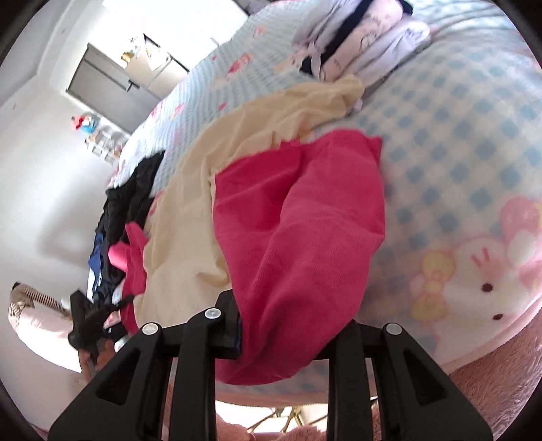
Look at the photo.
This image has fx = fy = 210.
Q1. How far does the cream garment @ (190, 210) lie from the point of view of this shot in inches?
A1. The depth of the cream garment @ (190, 210) is 13.5 inches.

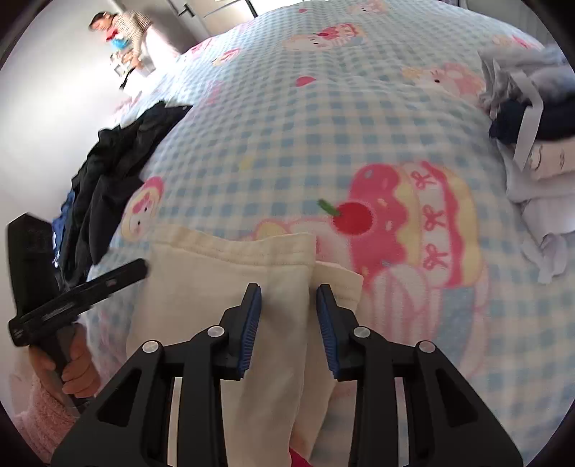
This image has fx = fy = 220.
Q2. How far does the cream garment @ (201, 290) lie from the point of view of this shot in inches?
A2. The depth of the cream garment @ (201, 290) is 5.5 inches.

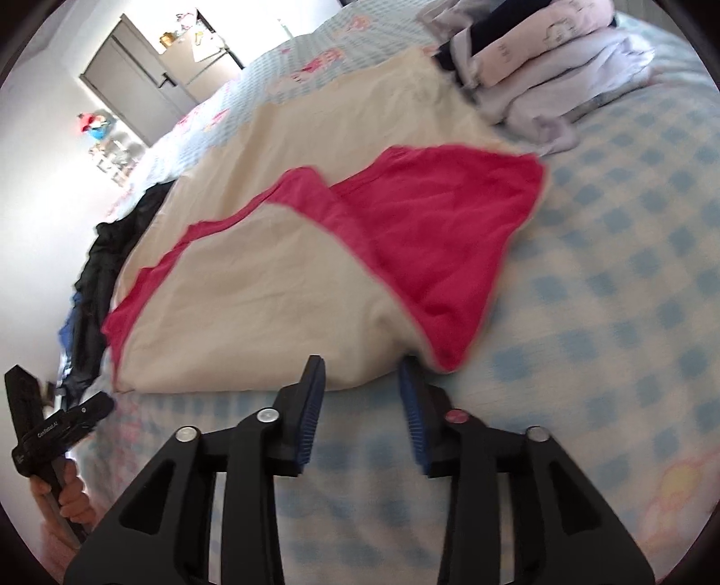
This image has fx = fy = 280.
Q3. How far does point (379, 265) lie from the point of view of this shot in inches?
A3. The depth of point (379, 265) is 5.7 inches.

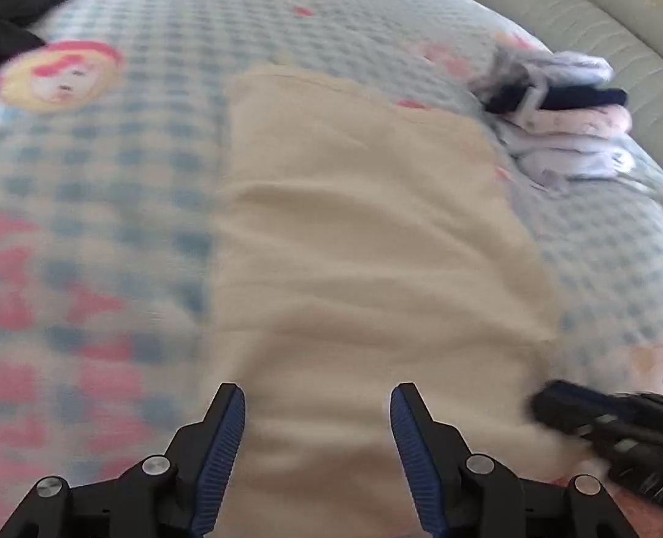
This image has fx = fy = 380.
Q4. How far does the cream-coloured folded cloth garment @ (359, 281) lie from the point of view of this shot in inches?
A4. The depth of the cream-coloured folded cloth garment @ (359, 281) is 6.1 inches.

